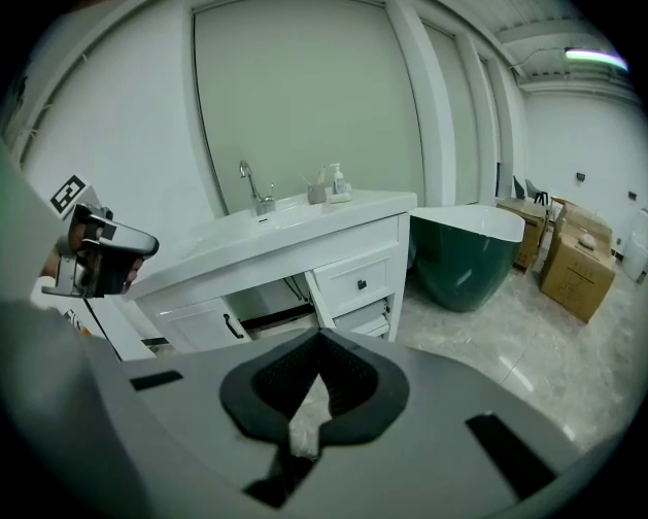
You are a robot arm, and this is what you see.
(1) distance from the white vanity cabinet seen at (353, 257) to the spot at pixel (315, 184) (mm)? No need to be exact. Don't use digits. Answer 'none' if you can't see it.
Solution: Four hundred fifty-one millimetres
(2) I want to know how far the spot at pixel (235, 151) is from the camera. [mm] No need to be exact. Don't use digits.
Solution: Seven hundred seventeen millimetres
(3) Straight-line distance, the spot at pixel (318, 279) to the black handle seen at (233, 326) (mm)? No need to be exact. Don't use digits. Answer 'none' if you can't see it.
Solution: Three hundred thirty-four millimetres
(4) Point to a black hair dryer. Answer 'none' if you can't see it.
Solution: none
